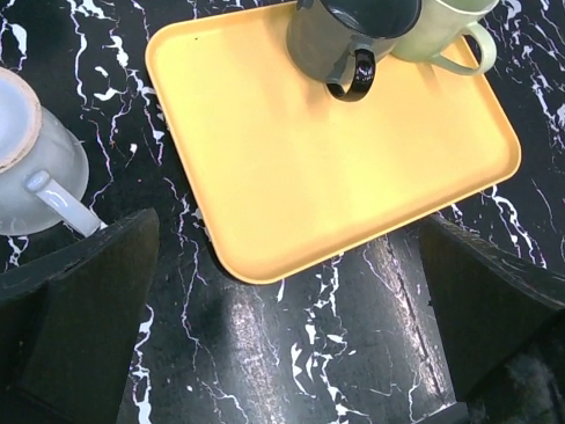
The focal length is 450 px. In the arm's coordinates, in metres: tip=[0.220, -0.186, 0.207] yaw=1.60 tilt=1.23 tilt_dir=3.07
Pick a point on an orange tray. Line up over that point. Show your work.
Orange tray: at (301, 174)
Where the gripper would land: (215, 283)
Error right in the image ≈ 0.063 m
Error up in the image ≈ 0.089 m
Image right, in the arm's axes = (cos(yaw), sin(yaw)) = (cos(1.60), sin(1.60)) = (-0.029, 1.000)
Image up, in the arm's axes = (-sin(yaw), cos(yaw)) = (-1.000, -0.029)
Move = error right × image right + error up × image up = 0.063 × (-0.029, 1.000) + 0.089 × (-1.000, -0.029) = (-0.091, 0.060) m
New position = tip + move = (0.220, -0.186) + (-0.091, 0.060) = (0.129, -0.126) m
Distance to move = √((-0.091)² + 0.060²) = 0.109 m
Lined up before moving (within 0.02 m)? 0.109 ≥ 0.02, so no
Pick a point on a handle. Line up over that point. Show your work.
Handle: at (80, 218)
Where the gripper would land: (215, 283)
Error right in the image ≈ -0.090 m
Error up in the image ≈ 0.031 m
Image right, in the arm's axes = (cos(yaw), sin(yaw)) = (cos(1.60), sin(1.60)) = (-0.029, 1.000)
Image up, in the arm's axes = (-sin(yaw), cos(yaw)) = (-1.000, -0.029)
Move = error right × image right + error up × image up = -0.090 × (-0.029, 1.000) + 0.031 × (-1.000, -0.029) = (-0.028, -0.091) m
New position = tip + move = (0.220, -0.186) + (-0.028, -0.091) = (0.192, -0.277) m
Distance to move = √((-0.028)² + (-0.091)²) = 0.095 m
Lined up before moving (within 0.02 m)? 0.095 ≥ 0.02, so no
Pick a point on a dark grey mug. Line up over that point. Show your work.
Dark grey mug: at (360, 0)
Where the gripper would land: (215, 283)
Error right in the image ≈ 0.101 m
Error up in the image ≈ 0.237 m
Image right, in the arm's axes = (cos(yaw), sin(yaw)) = (cos(1.60), sin(1.60)) = (-0.029, 1.000)
Image up, in the arm's axes = (-sin(yaw), cos(yaw)) = (-1.000, -0.029)
Move = error right × image right + error up × image up = 0.101 × (-0.029, 1.000) + 0.237 × (-1.000, -0.029) = (-0.240, 0.094) m
New position = tip + move = (0.220, -0.186) + (-0.240, 0.094) = (-0.020, -0.092) m
Distance to move = √((-0.240)² + 0.094²) = 0.258 m
Lined up before moving (within 0.02 m)? 0.258 ≥ 0.02, so no
